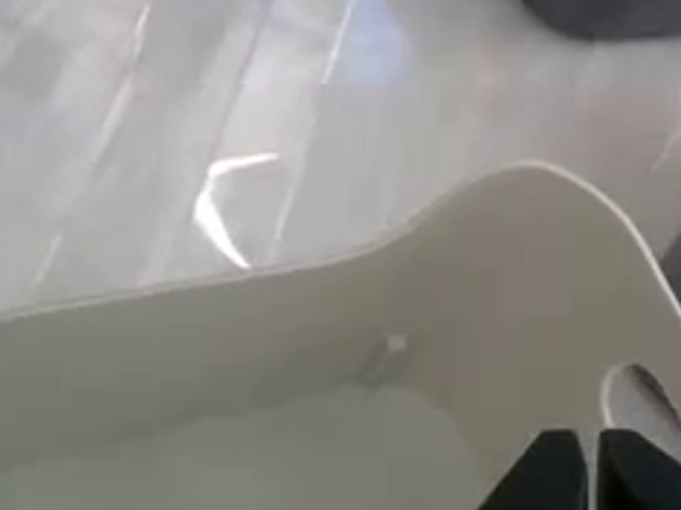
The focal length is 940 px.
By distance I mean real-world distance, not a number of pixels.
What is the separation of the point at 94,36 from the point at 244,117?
0.145ft

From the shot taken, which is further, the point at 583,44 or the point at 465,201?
the point at 583,44

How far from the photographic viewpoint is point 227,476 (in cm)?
21.3

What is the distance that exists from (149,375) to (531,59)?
18.9 centimetres

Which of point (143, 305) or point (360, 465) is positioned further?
point (360, 465)

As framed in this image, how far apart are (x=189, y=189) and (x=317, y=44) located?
0.232 feet

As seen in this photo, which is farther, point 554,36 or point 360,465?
point 554,36

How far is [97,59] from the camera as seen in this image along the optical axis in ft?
0.891

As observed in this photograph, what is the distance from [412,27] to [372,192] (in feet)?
0.239

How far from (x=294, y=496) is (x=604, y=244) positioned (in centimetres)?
9.1

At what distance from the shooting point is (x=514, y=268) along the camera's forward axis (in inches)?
7.49

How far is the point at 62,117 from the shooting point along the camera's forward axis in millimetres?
258

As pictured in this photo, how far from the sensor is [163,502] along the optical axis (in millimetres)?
207

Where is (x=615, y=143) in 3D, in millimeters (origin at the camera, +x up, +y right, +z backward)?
(38, 93, -313)

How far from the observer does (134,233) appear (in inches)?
9.60

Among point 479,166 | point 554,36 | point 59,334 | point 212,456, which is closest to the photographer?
point 59,334

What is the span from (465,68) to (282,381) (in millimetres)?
140

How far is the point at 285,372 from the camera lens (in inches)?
8.44

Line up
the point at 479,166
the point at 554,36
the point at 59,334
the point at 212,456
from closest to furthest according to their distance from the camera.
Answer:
1. the point at 59,334
2. the point at 212,456
3. the point at 479,166
4. the point at 554,36

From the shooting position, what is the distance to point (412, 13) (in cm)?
31.9

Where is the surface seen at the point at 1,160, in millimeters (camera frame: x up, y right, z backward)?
(22, -78, -246)

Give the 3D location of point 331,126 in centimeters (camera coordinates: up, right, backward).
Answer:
(3.7, -0.1, -28.1)

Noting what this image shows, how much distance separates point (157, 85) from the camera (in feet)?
0.892
